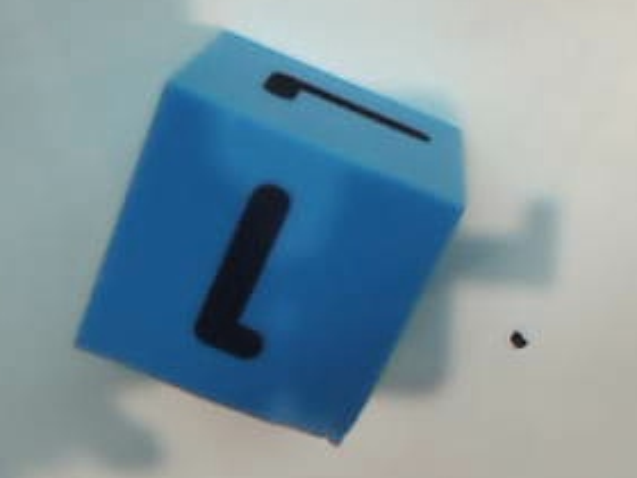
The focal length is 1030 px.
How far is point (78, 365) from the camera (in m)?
0.237
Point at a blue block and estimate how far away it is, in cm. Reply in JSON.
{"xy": [296, 201], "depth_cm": 15.4}
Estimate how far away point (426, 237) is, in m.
0.154
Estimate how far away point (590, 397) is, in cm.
22.6
